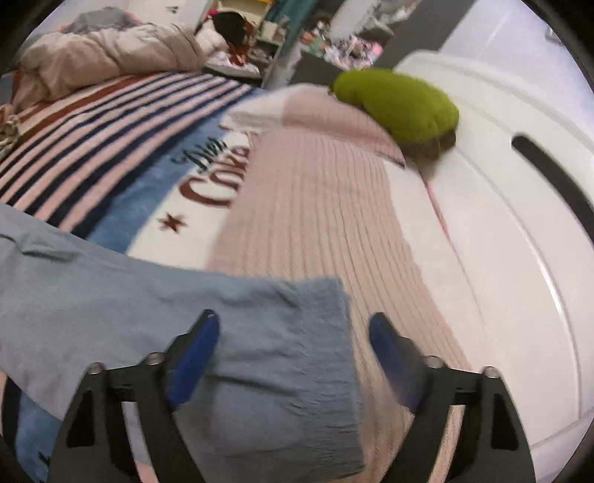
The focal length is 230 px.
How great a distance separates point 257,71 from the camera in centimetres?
134.0

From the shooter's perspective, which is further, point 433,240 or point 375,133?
point 375,133

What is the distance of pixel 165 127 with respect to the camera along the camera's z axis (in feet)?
1.310

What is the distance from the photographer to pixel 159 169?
32.0 centimetres

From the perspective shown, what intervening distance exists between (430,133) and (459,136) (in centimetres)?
12.3

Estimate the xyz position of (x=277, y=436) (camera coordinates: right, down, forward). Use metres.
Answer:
(-0.008, 0.104, 0.099)

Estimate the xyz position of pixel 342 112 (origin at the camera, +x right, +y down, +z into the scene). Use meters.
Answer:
(0.121, -0.338, 0.465)

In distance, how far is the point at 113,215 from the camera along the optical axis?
23.5 cm

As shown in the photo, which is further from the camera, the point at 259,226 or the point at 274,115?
the point at 274,115

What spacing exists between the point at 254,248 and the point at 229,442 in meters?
0.178

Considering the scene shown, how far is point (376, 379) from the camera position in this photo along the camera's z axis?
0.474 feet

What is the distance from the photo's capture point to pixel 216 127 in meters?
0.475

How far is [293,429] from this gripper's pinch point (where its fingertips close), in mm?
69

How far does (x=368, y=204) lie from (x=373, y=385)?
0.264m

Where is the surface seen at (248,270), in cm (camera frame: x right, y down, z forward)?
(-4.1, 1.7, 21.3)

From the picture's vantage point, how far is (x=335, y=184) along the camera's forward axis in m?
0.334

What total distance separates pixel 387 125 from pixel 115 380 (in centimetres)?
59.2

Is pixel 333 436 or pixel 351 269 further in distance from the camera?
pixel 351 269

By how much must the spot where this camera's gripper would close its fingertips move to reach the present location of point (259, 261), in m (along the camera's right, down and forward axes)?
(-0.033, -0.029, 0.091)

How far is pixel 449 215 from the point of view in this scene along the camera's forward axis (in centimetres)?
40.7

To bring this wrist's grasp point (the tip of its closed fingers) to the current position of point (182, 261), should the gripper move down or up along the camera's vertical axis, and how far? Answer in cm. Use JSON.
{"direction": "up", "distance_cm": 2.7}

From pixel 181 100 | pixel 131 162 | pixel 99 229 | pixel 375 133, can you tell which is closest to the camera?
pixel 99 229

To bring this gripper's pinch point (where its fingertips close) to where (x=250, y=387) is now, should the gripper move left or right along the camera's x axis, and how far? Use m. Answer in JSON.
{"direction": "left", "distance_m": 0.027}

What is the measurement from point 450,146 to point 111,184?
2.363 ft

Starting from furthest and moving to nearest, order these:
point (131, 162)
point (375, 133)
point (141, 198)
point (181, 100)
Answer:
point (181, 100) → point (375, 133) → point (131, 162) → point (141, 198)

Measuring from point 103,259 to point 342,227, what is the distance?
294 millimetres

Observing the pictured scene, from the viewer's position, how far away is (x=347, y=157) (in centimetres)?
39.5
